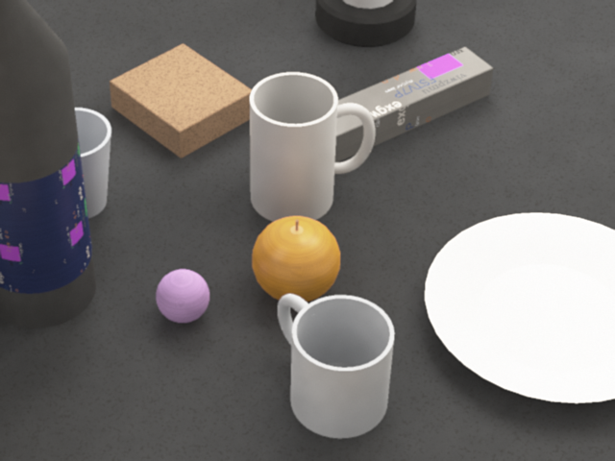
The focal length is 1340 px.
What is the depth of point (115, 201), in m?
1.188
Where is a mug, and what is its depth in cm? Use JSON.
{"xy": [340, 345], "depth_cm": 103.8}
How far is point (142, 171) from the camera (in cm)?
121.9
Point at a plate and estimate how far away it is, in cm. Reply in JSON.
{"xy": [530, 304], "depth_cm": 110.2}
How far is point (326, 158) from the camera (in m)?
1.137
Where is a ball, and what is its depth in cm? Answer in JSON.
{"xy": [183, 296], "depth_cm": 105.5}
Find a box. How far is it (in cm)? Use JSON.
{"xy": [414, 99], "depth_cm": 125.1}
